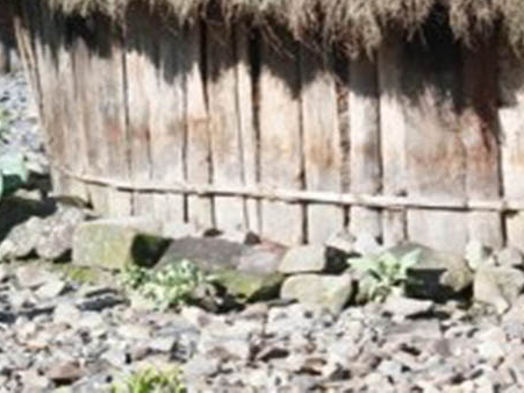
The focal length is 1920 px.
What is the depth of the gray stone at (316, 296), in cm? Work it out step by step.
Edge pixels: (279, 292), (353, 294)
Physical size ≈ 31.7 cm
Size in the image = √((353 - 279)² + (294 - 292)²) = 74 px
Depth = focal length · physical size / size in the image = 1920 · 31.7 / 74 = 822.5 cm
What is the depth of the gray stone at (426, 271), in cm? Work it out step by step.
Edge pixels: (391, 251), (469, 267)
Physical size ≈ 34.4 cm
Size in the image = √((469 - 391)² + (267 - 251)²) = 80 px
Depth = focal length · physical size / size in the image = 1920 · 34.4 / 80 = 825.6 cm
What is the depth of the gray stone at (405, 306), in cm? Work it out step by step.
Edge pixels: (382, 303), (430, 312)
Physical size ≈ 20.3 cm
Size in the image = √((430 - 382)² + (312 - 303)²) = 49 px
Depth = focal length · physical size / size in the image = 1920 · 20.3 / 49 = 795.4 cm
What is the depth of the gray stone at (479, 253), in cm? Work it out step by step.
Edge pixels: (469, 241), (483, 266)
Physical size ≈ 12.4 cm
Size in the image = √((483 - 469)² + (266 - 241)²) = 29 px
Depth = focal length · physical size / size in the image = 1920 · 12.4 / 29 = 821.0 cm
